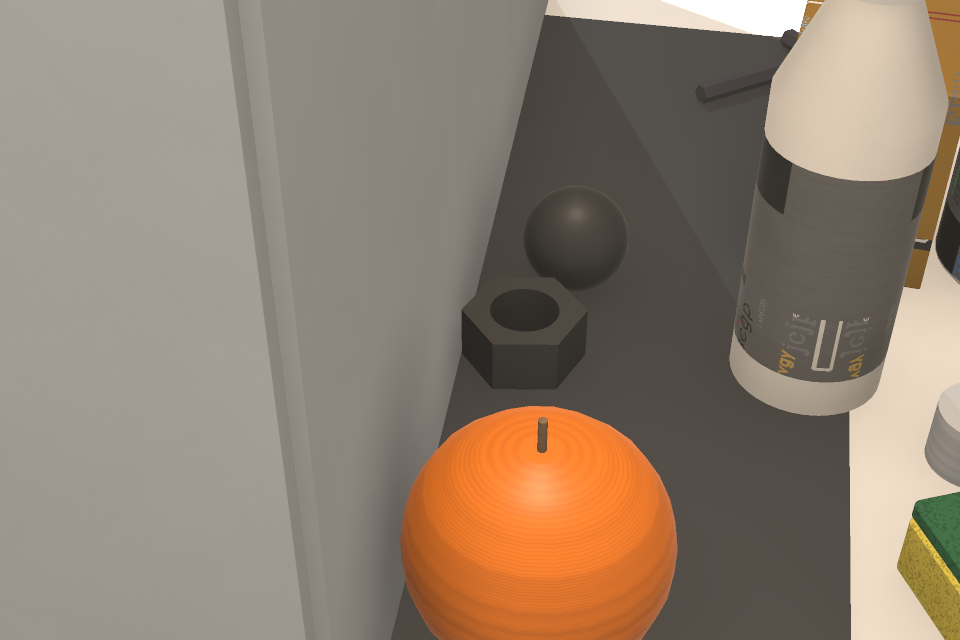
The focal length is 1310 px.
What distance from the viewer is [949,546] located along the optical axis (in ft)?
1.186

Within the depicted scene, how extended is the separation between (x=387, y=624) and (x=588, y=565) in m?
0.073

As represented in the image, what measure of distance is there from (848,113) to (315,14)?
0.661ft

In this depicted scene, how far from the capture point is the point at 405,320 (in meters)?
0.348

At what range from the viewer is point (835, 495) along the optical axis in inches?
16.35

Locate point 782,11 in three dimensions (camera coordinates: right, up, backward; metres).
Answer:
(0.162, 0.165, -0.700)

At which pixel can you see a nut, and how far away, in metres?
[519, 350], 0.444 metres

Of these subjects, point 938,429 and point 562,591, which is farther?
point 938,429

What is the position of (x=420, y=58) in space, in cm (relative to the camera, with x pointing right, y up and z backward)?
(-1.5, 6.7, -33.5)

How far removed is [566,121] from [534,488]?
0.311 m

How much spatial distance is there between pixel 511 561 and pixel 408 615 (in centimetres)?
7.1

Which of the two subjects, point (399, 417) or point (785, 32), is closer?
point (399, 417)

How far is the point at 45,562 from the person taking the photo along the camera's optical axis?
0.906ft

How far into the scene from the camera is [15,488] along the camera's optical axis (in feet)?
0.862

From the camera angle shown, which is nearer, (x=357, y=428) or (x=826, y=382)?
(x=357, y=428)

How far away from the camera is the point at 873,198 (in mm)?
391

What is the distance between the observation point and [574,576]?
12.51 inches

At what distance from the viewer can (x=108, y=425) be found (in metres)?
0.248
